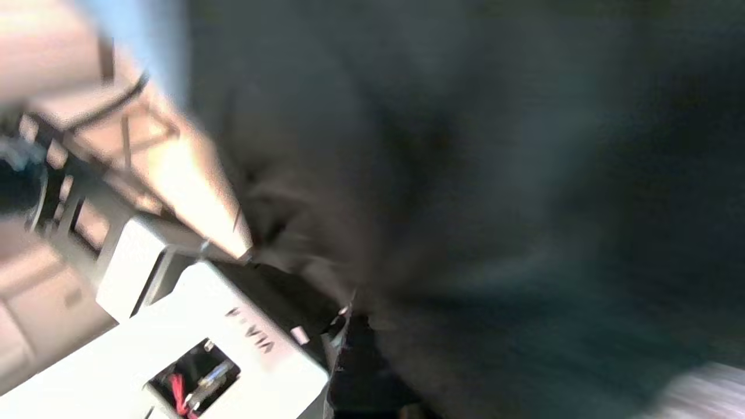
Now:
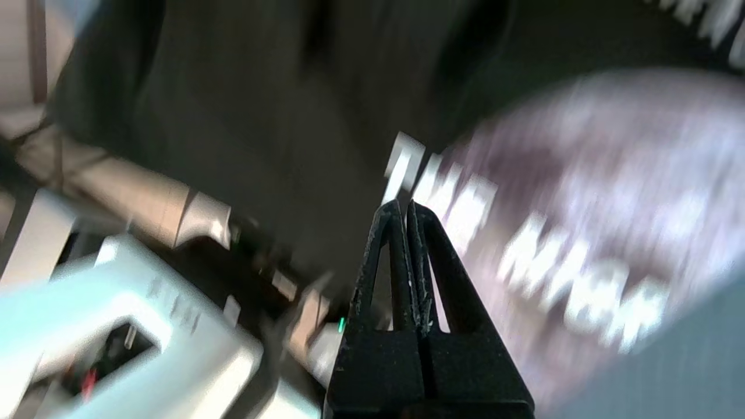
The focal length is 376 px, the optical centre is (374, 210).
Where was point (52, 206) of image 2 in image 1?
[141, 228]
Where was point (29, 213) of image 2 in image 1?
[122, 233]
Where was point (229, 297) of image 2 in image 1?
[298, 319]
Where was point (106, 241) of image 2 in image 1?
[188, 262]
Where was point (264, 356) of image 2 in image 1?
[330, 378]
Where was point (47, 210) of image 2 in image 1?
[137, 232]
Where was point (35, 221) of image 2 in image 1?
[128, 240]
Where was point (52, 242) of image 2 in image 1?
[142, 260]
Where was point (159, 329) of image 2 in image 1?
[240, 356]
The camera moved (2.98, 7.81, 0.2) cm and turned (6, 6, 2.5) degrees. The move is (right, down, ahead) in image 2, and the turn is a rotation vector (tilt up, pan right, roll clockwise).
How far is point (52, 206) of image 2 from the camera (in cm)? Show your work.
Match in image 1: (141, 228)
Lens distortion: small
Corrected for the turn = (141, 228) rotated by (-6, -6, -2.5) degrees = (81, 283)
Shift in y = 283 - 206 = 77 px
Pixels from centre = 283 - 210 = 73 px
Depth = (focal length * move down - pixels from centre * move ahead) / shift = (376 * 7.81 - 73 * 0.2) / 77 = (2936.56 - 14.6) / 77 = 2921.96 / 77 = 37.9 cm
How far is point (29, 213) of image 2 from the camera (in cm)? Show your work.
Match in image 1: (122, 233)
Lens distortion: small
Corrected for the turn = (122, 233) rotated by (-6, -6, -2.5) degrees = (58, 290)
Shift in y = 290 - 213 = 77 px
Pixels from centre = 290 - 210 = 80 px
Depth = (focal length * move down - pixels from centre * move ahead) / shift = (376 * 7.81 - 80 * 0.2) / 77 = (2936.56 - 16) / 77 = 2920.56 / 77 = 37.9 cm
